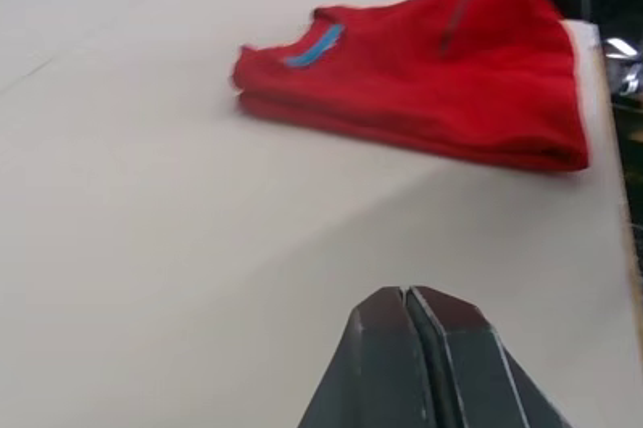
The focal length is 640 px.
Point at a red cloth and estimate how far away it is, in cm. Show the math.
Location: (458, 71)
Edge pixels: (236, 68), (572, 68)
Span in pixels = 572 − 236 = 336 px
Physical span ≈ 23.5 cm
Depth = focal length × physical span / span in pixels = 640 × 23.5 / 336 = 44.8 cm
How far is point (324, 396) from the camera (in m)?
0.074
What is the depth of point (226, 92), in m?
0.421
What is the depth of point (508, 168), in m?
0.368
